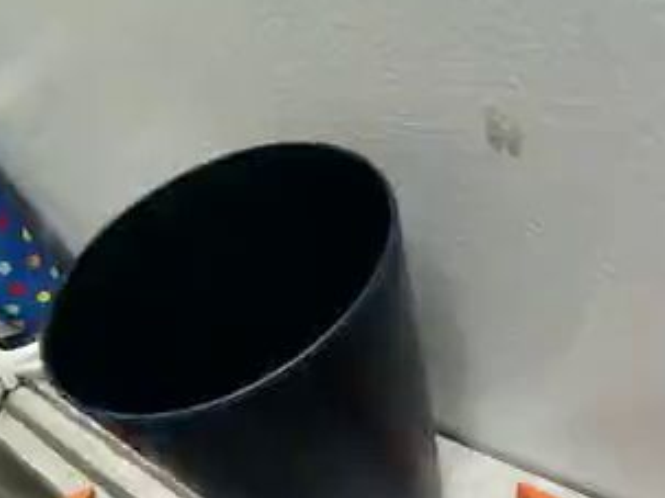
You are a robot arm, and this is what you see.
Prompt: Can you tell how far the spot at (663, 461) is from the camera in cm?
Response: Approx. 17.4 centimeters.

Prompt: What is the distance between the camera and the spot at (378, 174) in cm?
Response: Approx. 12.3 centimeters.

Prompt: What's the depth of the spot at (587, 229) in this frame in cm?
Response: Approx. 13.9 centimeters.

